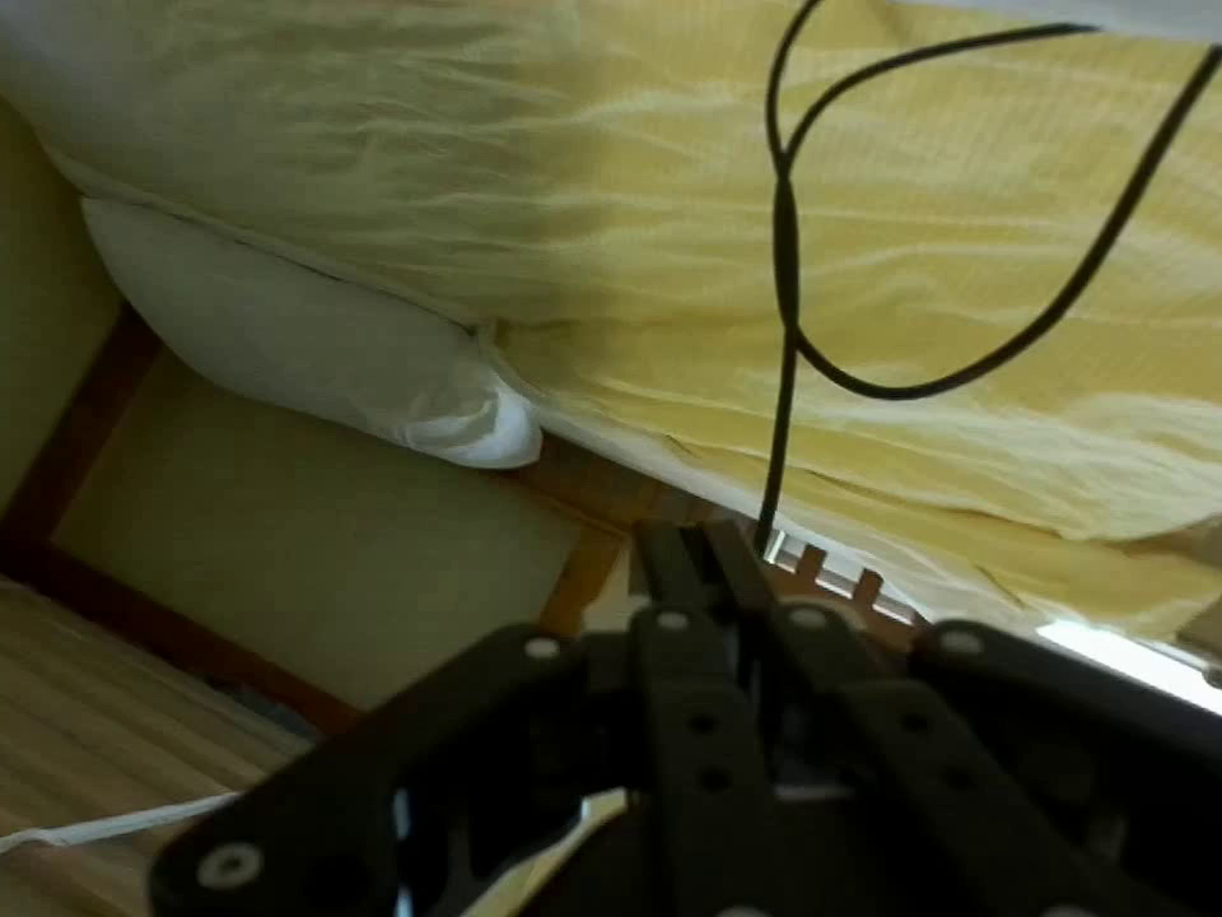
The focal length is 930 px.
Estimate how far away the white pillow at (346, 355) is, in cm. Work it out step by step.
Physical size ~ 64.3 cm
Opposite edges: (110, 270), (537, 425)
Size in pixels = sqrt((537 - 110)**2 + (425 - 270)**2) = 454 px
Depth = focal length * physical size / size in pixels = 930 * 64.3 / 454 = 131.7 cm
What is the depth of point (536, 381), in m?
1.094
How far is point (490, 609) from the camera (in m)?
1.492
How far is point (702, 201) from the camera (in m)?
0.678
